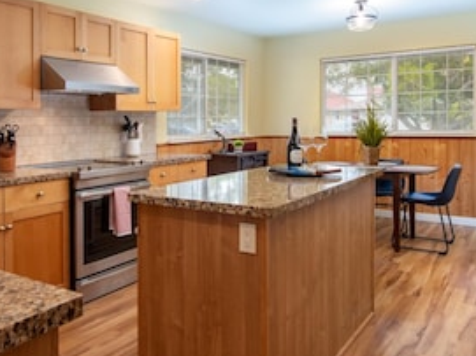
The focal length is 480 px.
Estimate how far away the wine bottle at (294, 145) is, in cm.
278.9
